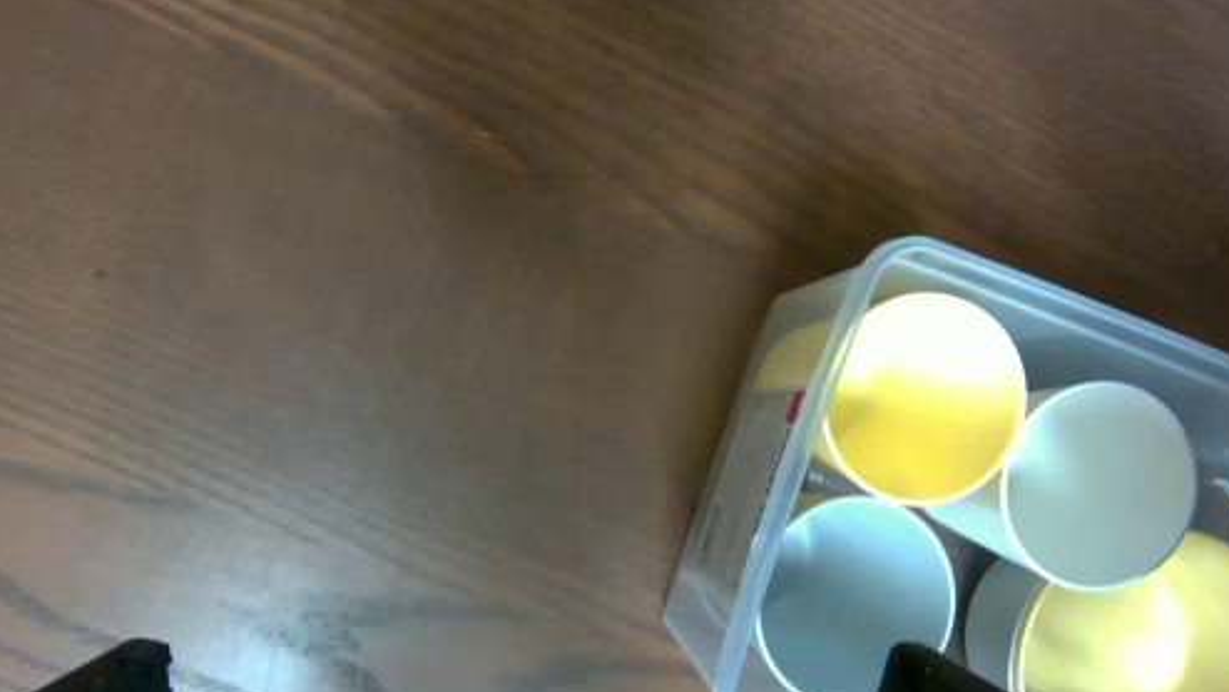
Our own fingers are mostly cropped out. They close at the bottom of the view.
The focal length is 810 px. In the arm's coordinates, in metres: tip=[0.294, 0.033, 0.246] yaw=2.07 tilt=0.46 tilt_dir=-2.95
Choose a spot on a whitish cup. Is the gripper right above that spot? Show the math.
Whitish cup: at (1098, 479)
Going straight down, the gripper lands at: (424, 463)
Offset right in the image ≈ 0.243 m
Offset up in the image ≈ 0.001 m
Image right, in the arm's axes = (cos(yaw), sin(yaw)) = (cos(2.07), sin(2.07)) = (-0.479, 0.878)
Image up, in the arm's axes = (-sin(yaw), cos(yaw)) = (-0.878, -0.479)
Move = offset right × image right + offset up × image up = 0.243 × (-0.479, 0.878) + 0.001 × (-0.878, -0.479) = (-0.117, 0.213) m
Target = tip + move = (0.294, 0.033) + (-0.117, 0.213) = (0.177, 0.246) m
Length of the move = √((-0.117)² + 0.213²) = 0.243 m
Lined up (within 0.02 m)? 0.243 ≥ 0.02, so no
